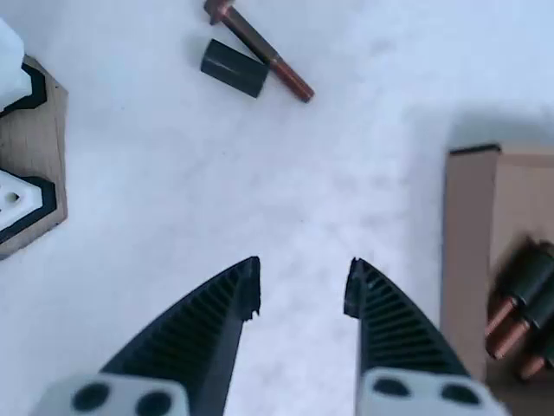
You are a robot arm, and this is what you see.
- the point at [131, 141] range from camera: 8.1 in.
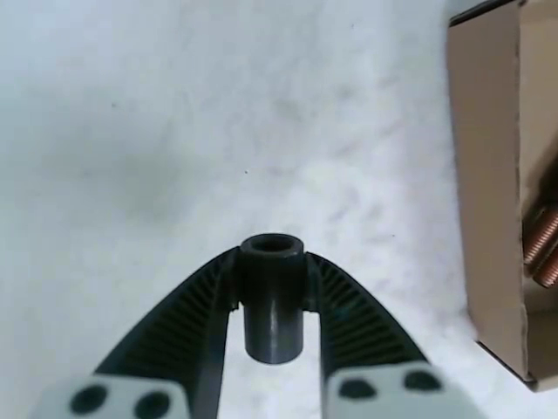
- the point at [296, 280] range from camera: 4.8 in.
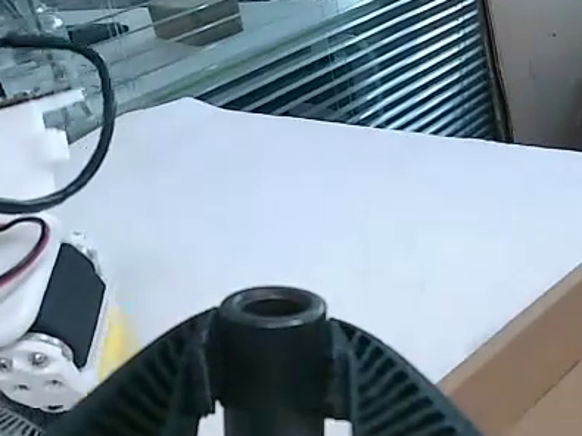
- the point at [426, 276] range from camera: 14.2 in.
